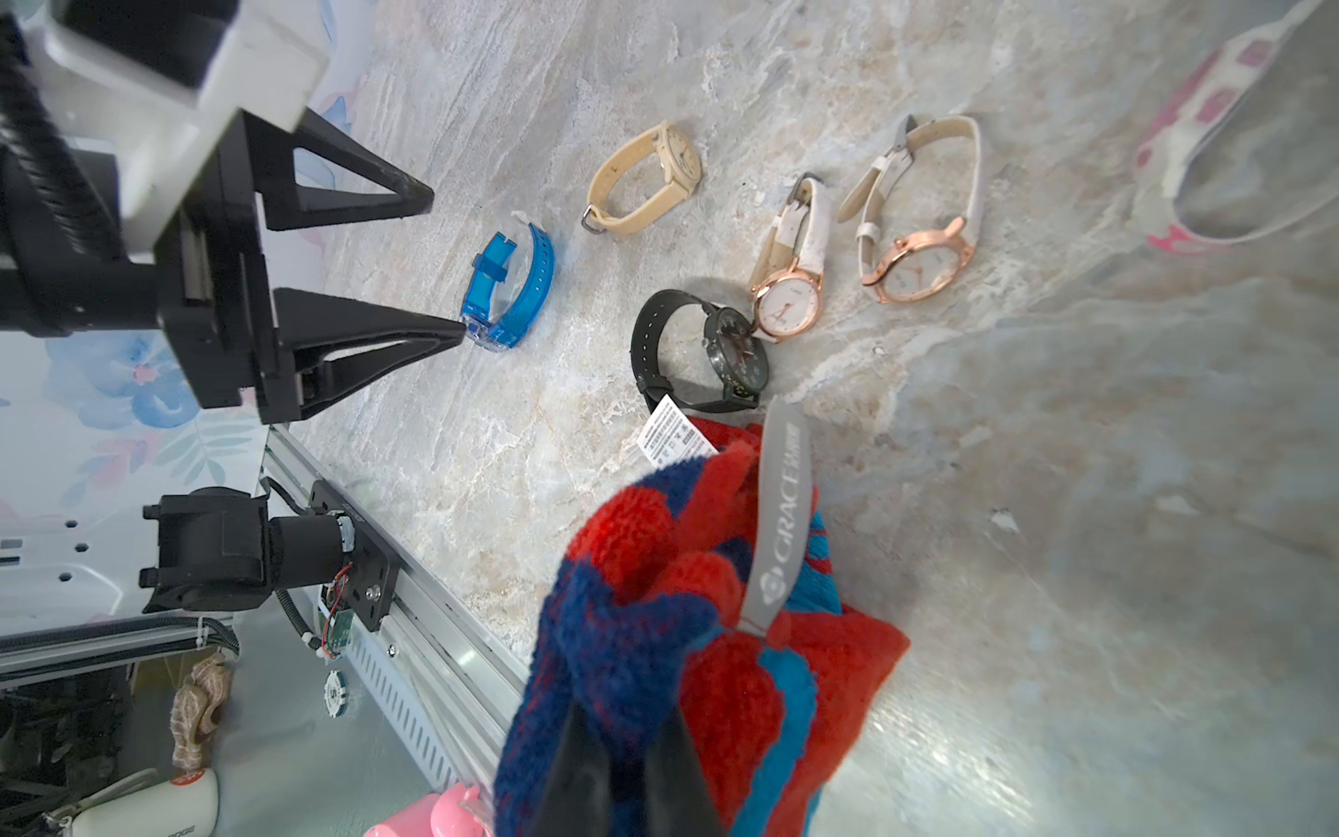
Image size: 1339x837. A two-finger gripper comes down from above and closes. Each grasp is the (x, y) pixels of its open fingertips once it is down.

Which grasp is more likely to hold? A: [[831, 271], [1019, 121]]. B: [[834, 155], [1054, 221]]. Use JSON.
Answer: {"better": "B", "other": "blocked"}

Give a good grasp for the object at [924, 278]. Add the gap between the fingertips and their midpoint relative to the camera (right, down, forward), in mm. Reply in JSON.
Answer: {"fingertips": [[857, 162], [1007, 257]], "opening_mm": 73, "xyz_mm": [115, -80, 189]}

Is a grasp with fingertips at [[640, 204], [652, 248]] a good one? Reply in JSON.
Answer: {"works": true}

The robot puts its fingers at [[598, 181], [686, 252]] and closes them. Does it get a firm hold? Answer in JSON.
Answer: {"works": false, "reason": "slips"}

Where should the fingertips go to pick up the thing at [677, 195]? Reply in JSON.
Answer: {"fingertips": [[640, 190], [669, 253]]}

